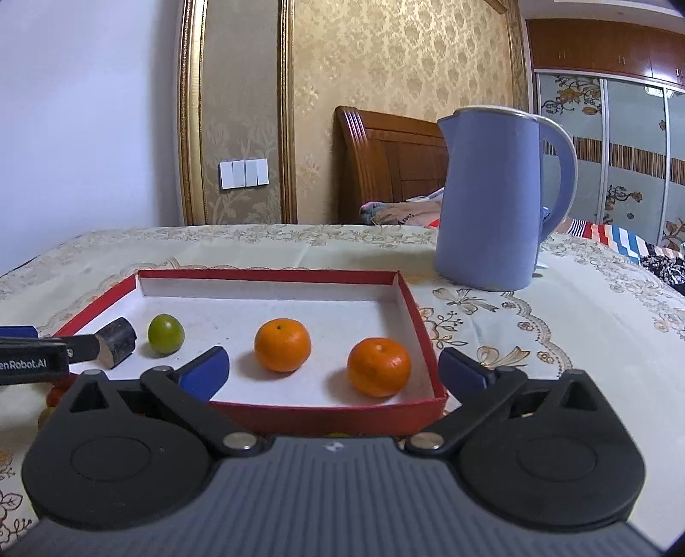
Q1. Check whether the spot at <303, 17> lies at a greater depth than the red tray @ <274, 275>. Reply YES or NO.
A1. YES

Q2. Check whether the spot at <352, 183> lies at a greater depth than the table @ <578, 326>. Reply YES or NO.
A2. YES

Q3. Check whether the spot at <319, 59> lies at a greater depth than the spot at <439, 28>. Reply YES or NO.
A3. NO

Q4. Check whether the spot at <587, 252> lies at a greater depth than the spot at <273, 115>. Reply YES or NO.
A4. NO

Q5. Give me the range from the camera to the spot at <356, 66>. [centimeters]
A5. 120.0 centimeters

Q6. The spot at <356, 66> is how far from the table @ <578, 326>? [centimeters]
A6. 134.9 centimeters

